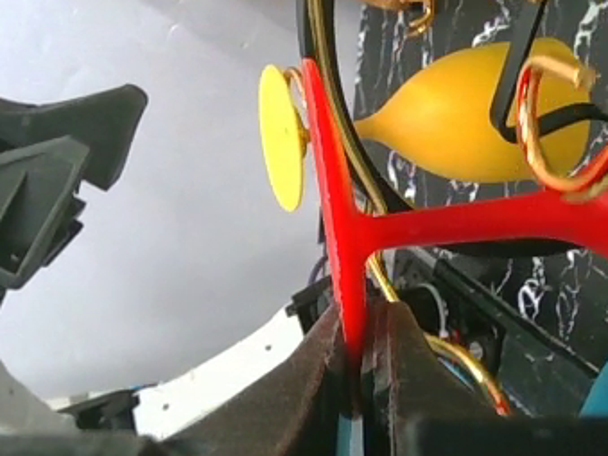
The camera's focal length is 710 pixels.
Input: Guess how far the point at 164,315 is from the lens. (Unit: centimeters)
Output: 95.6 cm
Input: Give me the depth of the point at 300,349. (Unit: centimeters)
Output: 11.7 cm
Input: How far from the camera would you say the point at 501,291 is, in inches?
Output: 23.8 in
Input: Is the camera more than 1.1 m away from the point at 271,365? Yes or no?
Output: no
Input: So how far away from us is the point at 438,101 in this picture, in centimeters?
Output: 36.4 cm
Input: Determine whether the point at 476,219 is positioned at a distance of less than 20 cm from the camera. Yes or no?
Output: yes
